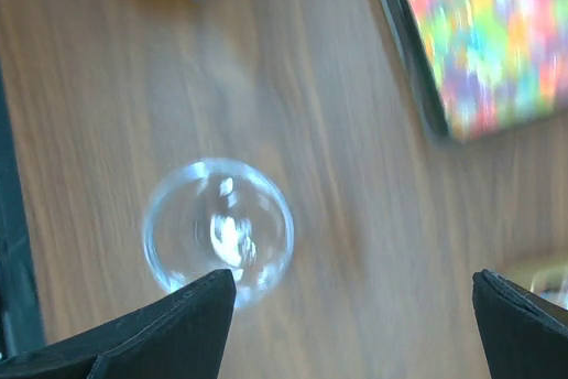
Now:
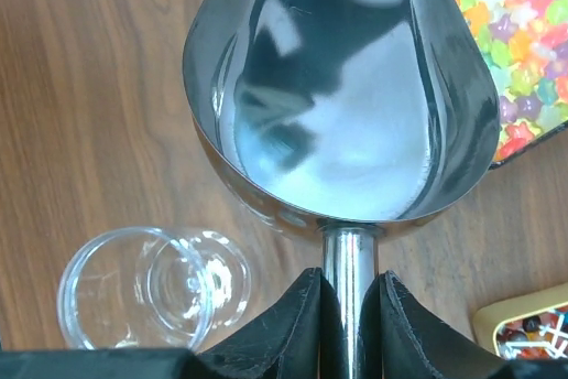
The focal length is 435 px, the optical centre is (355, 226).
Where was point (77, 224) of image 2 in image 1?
[125, 164]
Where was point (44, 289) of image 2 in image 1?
[87, 228]
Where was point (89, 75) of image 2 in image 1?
[143, 14]
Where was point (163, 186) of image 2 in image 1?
[216, 133]
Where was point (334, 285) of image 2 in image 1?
moved
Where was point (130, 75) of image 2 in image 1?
[186, 18]
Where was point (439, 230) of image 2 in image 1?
[478, 194]
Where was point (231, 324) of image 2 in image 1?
[278, 271]
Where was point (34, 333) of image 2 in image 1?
[76, 271]
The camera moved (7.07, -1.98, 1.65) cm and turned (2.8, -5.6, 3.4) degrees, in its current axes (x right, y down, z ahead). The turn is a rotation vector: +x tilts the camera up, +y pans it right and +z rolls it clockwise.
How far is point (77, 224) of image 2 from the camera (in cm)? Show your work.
In image 1: (125, 164)
Lens distortion: small
Corrected for the turn = (125, 164) rotated by (-2.8, 5.6, -3.4) degrees = (175, 200)
Parallax in x = 175 - 77 = 98 px
Pixels from centre = 175 - 355 = -180 px
Depth = (focal length × move right - pixels from centre × move ahead) / parallax = (435 × 7.07 - (-180) × 1.65) / 98 = (3075.45 - (-297)) / 98 = 3372.45 / 98 = 34.4 cm
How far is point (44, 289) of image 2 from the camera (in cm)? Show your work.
In image 1: (87, 228)
Lens distortion: small
Corrected for the turn = (87, 228) rotated by (-2.8, 5.6, -3.4) degrees = (143, 263)
Parallax in x = 143 - 44 = 99 px
Pixels from centre = 143 - 355 = -212 px
Depth = (focal length × move right - pixels from centre × move ahead) / parallax = (435 × 7.07 - (-212) × 1.65) / 99 = (3075.45 - (-349.8)) / 99 = 3425.25 / 99 = 34.6 cm
